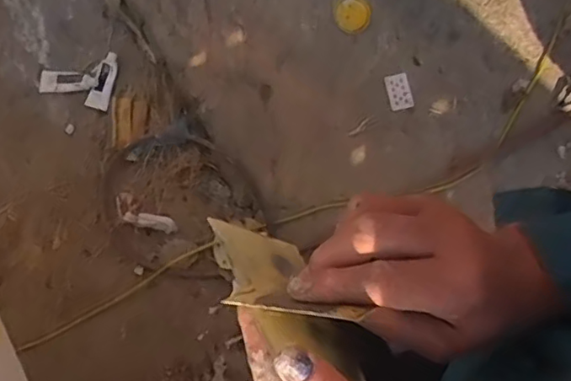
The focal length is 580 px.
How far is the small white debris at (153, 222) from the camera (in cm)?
141.4
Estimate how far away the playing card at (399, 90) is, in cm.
144.2
